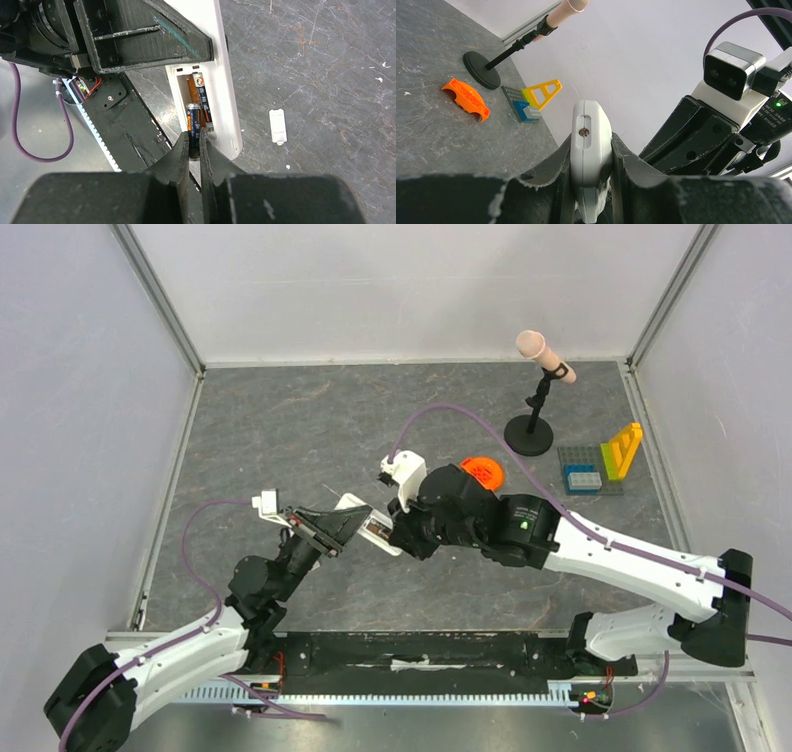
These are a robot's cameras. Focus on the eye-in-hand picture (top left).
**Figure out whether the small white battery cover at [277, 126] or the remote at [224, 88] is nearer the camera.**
Should be the remote.

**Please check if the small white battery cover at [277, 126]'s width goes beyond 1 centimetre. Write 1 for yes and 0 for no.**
1

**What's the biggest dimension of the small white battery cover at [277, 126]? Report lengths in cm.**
That's around 6.1 centimetres.

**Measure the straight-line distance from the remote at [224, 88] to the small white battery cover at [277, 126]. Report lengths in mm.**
I get 250 millimetres.

